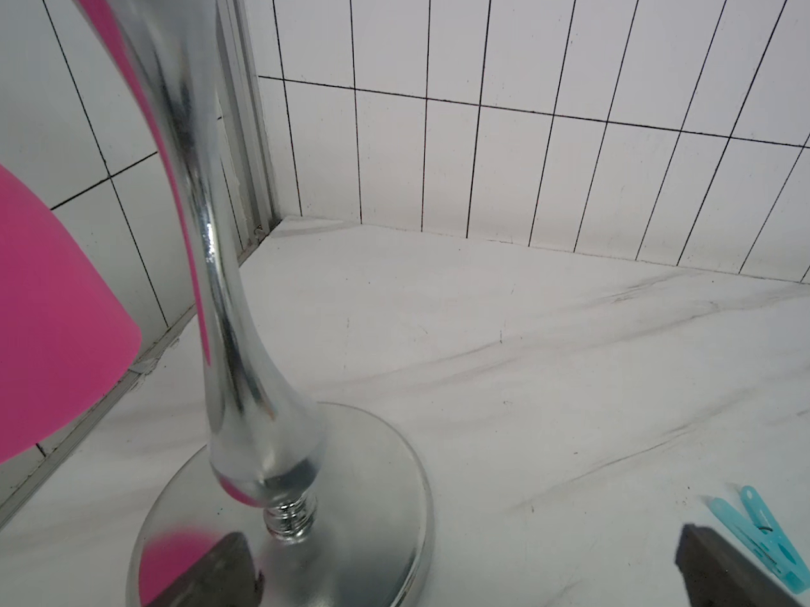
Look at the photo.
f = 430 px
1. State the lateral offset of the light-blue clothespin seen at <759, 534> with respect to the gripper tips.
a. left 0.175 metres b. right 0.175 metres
b
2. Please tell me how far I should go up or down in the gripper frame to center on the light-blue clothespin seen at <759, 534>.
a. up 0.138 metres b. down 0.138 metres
b
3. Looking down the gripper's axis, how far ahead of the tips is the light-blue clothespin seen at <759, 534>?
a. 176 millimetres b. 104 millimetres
b
